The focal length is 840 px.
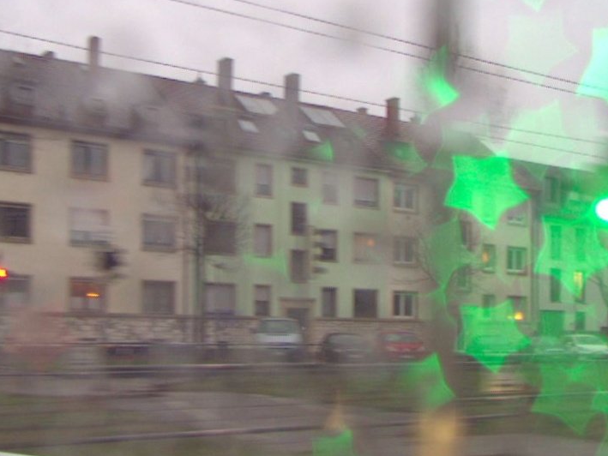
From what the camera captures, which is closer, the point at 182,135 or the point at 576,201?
the point at 576,201

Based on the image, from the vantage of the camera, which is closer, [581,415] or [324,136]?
[581,415]

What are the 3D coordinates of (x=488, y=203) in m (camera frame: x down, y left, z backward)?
(-1.41, -11.67, -56.94)

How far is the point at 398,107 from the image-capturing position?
7.04 m

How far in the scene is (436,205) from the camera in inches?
279

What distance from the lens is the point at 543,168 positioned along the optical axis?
61.1 meters

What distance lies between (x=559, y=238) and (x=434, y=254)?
5637 centimetres

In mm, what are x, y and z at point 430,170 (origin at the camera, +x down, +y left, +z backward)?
(-436, -1002, -7125)

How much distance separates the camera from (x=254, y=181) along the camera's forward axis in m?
45.5

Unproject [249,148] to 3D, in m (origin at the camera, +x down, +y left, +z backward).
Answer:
(-4.02, 2.97, -45.30)

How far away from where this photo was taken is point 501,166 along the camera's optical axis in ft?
196

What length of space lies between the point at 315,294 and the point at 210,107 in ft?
128

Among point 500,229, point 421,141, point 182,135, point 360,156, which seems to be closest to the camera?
point 421,141

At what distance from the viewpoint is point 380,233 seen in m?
50.8

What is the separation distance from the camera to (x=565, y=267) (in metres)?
61.1

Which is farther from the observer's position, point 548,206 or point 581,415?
point 548,206

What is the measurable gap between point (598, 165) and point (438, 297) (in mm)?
2612

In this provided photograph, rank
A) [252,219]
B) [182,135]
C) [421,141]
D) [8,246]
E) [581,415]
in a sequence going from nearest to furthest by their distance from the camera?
[421,141] → [581,415] → [8,246] → [182,135] → [252,219]

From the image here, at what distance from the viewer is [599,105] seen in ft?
28.3

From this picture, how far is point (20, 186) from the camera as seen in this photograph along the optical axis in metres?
37.4

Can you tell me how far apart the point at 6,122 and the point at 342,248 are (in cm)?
2030

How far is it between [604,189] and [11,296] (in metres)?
33.0

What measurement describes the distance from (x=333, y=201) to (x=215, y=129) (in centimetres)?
4023
